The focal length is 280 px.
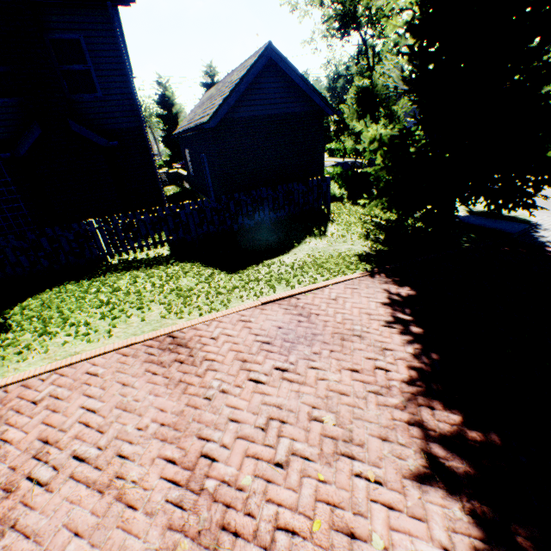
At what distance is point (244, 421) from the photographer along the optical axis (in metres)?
3.47

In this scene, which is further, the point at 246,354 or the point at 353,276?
the point at 353,276

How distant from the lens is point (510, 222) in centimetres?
1123

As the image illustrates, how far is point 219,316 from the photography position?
5586 mm

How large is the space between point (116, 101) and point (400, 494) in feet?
40.4

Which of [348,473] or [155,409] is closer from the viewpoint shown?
[348,473]

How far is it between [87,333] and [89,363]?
910mm

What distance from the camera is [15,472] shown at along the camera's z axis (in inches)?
122

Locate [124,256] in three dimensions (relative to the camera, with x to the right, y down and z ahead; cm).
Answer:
(-476, -58, 867)

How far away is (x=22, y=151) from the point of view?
8297 millimetres

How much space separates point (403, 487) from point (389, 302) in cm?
373

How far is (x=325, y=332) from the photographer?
5031 mm

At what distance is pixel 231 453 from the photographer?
3.12 meters

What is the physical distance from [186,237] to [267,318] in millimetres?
4974

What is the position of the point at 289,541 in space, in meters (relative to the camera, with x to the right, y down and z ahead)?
(0.12, 2.32, 2.40)

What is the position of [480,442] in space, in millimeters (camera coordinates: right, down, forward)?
(2325, 1896, 3119)

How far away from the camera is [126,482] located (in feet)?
9.57

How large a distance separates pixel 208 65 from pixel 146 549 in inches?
1568

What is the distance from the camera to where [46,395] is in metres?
4.05

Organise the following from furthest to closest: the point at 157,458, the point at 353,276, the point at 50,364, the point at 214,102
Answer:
the point at 214,102, the point at 353,276, the point at 50,364, the point at 157,458

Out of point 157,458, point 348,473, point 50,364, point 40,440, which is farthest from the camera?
point 50,364

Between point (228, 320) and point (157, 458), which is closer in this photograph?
point (157, 458)

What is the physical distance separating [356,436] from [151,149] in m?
11.1
